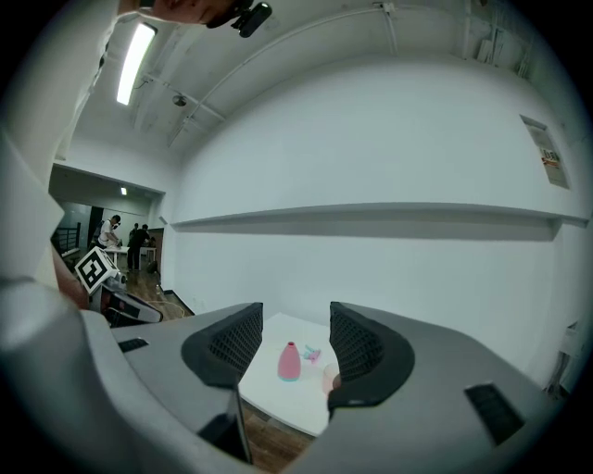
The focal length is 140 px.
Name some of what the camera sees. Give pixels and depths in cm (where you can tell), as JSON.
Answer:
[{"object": "cup", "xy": [331, 377]}, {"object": "container", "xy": [289, 362], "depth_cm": 37.2}]

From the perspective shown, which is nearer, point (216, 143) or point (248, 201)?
point (248, 201)

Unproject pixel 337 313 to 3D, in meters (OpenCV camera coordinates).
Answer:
(0.033, 0.060, 0.098)

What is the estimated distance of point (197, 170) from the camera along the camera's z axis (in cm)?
183.8

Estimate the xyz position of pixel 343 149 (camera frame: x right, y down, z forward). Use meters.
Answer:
(0.286, -0.509, 0.731)

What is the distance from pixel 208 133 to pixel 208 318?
3.03 metres

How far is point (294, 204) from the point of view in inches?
33.38

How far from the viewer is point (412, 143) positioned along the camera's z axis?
0.53m

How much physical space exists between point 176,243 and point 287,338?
296.4 cm

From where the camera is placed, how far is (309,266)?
35.79 inches

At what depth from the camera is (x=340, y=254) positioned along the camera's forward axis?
2.687 ft

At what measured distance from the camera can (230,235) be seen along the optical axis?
138.2 cm

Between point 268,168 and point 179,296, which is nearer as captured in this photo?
point 268,168

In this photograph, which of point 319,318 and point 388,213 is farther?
point 319,318

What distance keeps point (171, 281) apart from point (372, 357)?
3.62 metres

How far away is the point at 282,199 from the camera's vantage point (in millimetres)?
899

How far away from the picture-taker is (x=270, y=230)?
1114 millimetres

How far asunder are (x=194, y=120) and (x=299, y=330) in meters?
3.08
